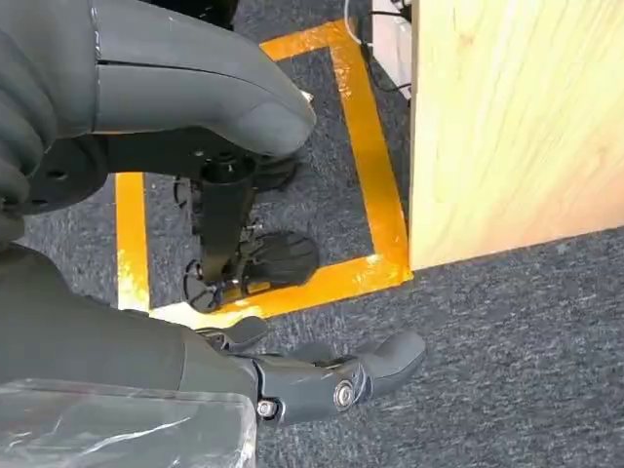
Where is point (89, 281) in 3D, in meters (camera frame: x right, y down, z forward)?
(-0.549, 0.117, 1.036)

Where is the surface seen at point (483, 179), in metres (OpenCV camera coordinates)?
(0.210, -0.067, 0.517)

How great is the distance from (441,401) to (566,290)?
32.2cm

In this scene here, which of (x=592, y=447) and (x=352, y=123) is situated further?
(x=352, y=123)

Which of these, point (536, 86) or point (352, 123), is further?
point (352, 123)

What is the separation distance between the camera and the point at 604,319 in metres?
0.770

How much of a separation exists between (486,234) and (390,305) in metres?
0.233

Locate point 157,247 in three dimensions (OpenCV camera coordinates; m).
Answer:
(-0.380, 0.032, 1.036)

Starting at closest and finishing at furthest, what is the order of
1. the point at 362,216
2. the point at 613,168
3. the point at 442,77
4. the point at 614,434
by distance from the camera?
the point at 442,77
the point at 613,168
the point at 614,434
the point at 362,216

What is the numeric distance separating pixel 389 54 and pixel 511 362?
2.398 feet

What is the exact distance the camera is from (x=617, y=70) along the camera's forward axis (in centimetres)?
36.2

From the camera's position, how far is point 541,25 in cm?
29.7

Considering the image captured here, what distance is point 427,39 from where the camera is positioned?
28.9cm

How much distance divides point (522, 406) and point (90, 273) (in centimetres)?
99.4

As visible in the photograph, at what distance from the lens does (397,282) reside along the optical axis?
2.845 ft

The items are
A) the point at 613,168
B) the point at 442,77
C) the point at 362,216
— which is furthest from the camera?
the point at 362,216

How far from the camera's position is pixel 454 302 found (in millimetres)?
821

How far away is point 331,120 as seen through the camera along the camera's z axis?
3.419ft

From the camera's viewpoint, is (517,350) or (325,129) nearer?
(517,350)

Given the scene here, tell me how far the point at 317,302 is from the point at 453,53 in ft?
2.104

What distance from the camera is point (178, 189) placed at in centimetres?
107.9

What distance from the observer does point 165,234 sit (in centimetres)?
104.5

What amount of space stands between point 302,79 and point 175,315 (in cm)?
67.0
